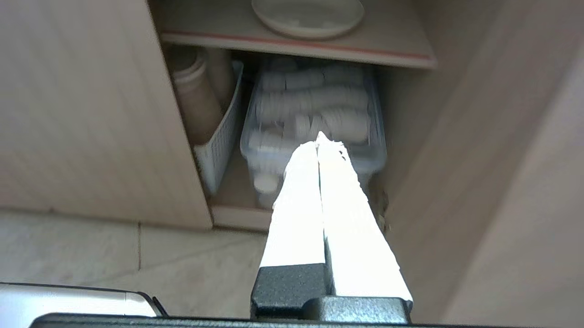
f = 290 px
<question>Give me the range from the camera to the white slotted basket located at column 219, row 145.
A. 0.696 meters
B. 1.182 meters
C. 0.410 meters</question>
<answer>A.</answer>
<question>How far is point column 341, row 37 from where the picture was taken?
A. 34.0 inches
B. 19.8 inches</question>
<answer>B.</answer>
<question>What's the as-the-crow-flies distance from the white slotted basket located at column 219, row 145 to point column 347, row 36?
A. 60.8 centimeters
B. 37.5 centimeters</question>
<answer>B.</answer>
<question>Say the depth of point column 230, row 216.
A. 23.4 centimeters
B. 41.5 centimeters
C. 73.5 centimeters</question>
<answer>C.</answer>
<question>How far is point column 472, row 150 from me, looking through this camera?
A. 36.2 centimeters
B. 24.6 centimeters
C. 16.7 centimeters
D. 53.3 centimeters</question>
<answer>A.</answer>
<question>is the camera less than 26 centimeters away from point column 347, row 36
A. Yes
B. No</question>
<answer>B.</answer>
